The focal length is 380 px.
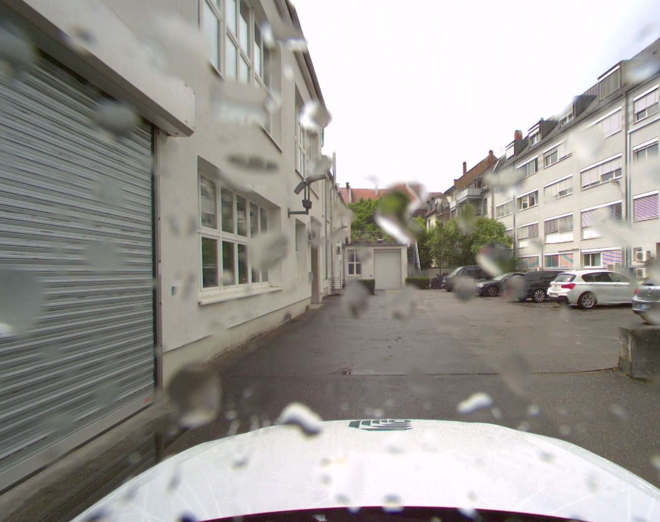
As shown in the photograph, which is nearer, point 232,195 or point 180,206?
point 180,206

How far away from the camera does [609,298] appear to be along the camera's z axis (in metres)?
12.9

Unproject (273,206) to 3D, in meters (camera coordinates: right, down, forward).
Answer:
(-1.44, -1.42, 10.49)

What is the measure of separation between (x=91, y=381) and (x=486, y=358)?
5053 millimetres

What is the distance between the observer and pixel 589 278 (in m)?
13.2

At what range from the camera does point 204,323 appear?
5982mm

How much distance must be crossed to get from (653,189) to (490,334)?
823 inches

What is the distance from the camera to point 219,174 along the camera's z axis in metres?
7.03

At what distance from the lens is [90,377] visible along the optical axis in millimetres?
3739

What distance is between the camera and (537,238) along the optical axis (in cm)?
3412

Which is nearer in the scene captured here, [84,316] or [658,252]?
[84,316]

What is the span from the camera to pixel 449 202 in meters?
61.4

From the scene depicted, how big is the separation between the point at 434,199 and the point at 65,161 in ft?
207

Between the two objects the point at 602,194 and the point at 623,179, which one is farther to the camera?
the point at 602,194

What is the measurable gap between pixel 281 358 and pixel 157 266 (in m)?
2.43

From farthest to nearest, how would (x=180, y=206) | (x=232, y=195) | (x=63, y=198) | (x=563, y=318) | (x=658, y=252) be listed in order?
(x=658, y=252)
(x=563, y=318)
(x=232, y=195)
(x=180, y=206)
(x=63, y=198)

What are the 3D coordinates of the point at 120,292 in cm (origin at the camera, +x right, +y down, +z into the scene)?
(-210, 33, 417)

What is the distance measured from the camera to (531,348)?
633 centimetres

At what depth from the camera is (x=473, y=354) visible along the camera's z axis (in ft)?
19.7

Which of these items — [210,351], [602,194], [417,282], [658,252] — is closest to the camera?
[210,351]

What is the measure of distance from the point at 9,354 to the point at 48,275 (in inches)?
25.4

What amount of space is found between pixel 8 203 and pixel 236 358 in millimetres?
3945

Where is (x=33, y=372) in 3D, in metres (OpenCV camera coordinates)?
(-2.21, 0.84, 3.15)
